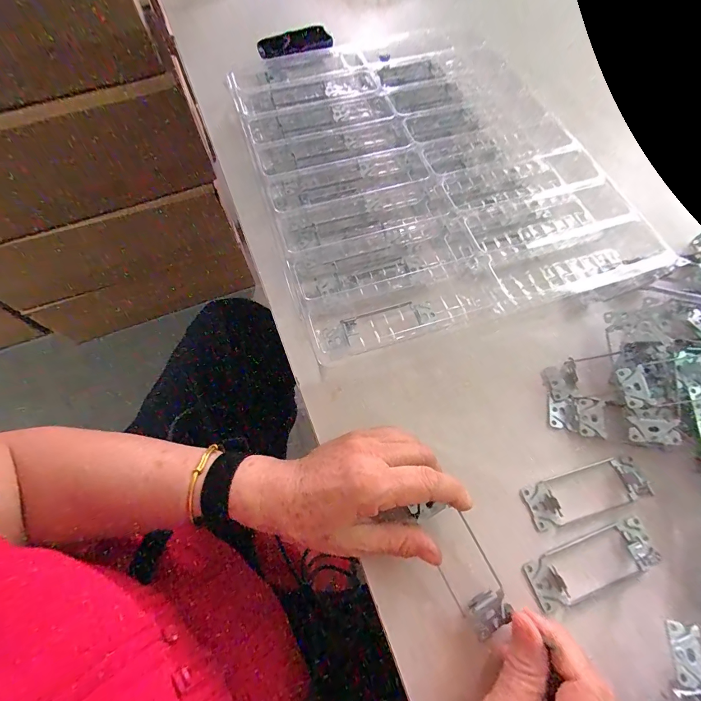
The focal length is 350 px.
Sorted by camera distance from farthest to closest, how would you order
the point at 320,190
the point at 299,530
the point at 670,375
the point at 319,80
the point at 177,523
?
the point at 319,80, the point at 320,190, the point at 670,375, the point at 177,523, the point at 299,530

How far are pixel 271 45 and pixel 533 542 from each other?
714mm

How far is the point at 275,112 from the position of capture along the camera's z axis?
1.357ft

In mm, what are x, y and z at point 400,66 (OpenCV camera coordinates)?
(65, -373, 465)

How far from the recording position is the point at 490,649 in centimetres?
24.4

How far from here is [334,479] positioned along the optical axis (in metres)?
0.251

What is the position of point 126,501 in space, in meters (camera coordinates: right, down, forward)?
(-0.165, 0.111, 0.261)

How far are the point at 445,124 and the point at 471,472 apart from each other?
402 mm

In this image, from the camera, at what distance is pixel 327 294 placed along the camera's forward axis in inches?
13.72

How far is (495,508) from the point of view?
29.5 cm

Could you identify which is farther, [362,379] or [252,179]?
[252,179]

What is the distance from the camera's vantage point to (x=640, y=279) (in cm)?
35.3

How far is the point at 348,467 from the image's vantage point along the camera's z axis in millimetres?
254

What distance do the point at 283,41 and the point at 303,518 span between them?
660mm

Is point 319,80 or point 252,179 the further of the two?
point 319,80

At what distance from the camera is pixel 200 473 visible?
0.277 meters

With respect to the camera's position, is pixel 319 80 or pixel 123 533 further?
pixel 319 80

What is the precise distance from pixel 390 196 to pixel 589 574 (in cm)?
38.0

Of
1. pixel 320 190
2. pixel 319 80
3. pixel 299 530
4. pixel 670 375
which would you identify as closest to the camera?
pixel 299 530

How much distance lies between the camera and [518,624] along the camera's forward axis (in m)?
0.231

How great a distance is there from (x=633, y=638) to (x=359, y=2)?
0.962 m

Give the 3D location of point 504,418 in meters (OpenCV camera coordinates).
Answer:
(0.142, 0.063, 0.327)

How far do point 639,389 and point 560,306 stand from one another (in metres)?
0.110
